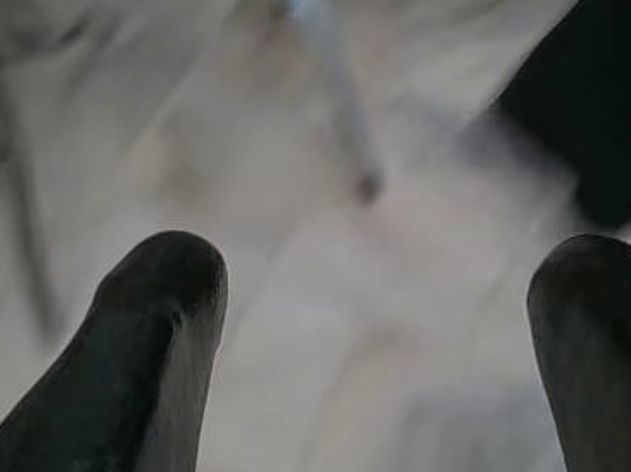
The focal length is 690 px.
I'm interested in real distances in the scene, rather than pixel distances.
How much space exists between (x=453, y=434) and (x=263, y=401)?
221 mm

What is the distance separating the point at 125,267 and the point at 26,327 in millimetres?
874

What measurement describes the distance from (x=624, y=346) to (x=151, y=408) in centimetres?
5.1

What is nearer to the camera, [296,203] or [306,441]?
[306,441]

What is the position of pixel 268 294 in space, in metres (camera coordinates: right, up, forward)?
(-0.059, -0.075, 0.881)

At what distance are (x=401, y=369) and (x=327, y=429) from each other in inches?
4.37

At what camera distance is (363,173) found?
95.3 centimetres

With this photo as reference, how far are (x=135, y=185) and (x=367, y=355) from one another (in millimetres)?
425

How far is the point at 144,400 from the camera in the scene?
0.07 m

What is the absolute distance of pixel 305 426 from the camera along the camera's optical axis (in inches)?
31.23

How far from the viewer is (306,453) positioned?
0.78 metres

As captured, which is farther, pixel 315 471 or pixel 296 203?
pixel 296 203

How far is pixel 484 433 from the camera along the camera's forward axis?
2.495ft

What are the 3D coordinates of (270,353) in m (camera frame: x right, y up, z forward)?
(-0.054, -0.143, 0.841)

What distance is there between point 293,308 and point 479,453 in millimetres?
279

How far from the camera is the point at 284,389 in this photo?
817 mm

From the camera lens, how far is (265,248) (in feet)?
3.01

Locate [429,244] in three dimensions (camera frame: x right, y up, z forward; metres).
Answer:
(0.146, -0.012, 0.888)

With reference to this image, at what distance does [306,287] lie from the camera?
879mm

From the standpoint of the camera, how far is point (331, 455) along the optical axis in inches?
30.46

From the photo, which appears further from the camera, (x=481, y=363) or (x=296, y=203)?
(x=296, y=203)
